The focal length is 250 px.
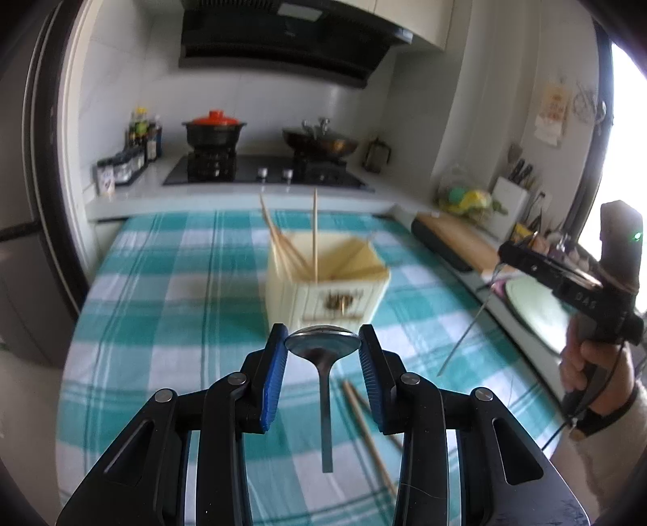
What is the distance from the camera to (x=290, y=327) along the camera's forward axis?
34.0 centimetres

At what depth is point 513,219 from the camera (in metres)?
0.778

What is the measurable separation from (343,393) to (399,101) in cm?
131.6

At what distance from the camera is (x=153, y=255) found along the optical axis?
46.0cm

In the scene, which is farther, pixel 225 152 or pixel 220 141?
pixel 225 152

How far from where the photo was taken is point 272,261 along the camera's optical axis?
34.7 centimetres

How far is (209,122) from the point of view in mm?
687

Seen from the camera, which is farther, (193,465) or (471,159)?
(471,159)

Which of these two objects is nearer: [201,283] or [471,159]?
[201,283]

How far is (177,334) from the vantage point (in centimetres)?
33.1

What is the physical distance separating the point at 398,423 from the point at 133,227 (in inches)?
28.06

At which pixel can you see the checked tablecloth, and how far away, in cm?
[161,283], 40.5 cm

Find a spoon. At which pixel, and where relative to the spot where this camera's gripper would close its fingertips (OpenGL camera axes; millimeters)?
(323,347), offset (1, -3, 16)

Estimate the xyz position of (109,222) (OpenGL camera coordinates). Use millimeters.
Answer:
(-630, 135, -537)

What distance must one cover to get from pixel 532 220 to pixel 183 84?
1.651m

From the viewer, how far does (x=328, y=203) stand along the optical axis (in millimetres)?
772

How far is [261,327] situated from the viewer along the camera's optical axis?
385 millimetres

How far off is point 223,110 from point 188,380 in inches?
44.49

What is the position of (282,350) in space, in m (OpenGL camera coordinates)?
(-0.017, -0.036, -0.105)
